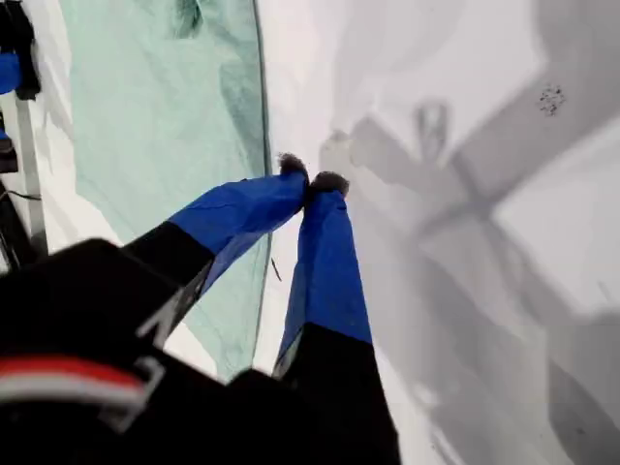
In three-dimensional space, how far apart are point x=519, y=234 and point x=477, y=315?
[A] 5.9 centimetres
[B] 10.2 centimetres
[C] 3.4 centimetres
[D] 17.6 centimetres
C
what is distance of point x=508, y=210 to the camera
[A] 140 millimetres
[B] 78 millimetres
A
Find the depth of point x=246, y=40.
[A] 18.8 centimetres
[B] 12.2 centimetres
A
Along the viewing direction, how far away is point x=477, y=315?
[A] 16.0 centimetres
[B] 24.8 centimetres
A
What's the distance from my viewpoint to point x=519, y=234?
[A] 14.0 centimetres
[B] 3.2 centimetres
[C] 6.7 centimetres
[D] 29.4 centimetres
A
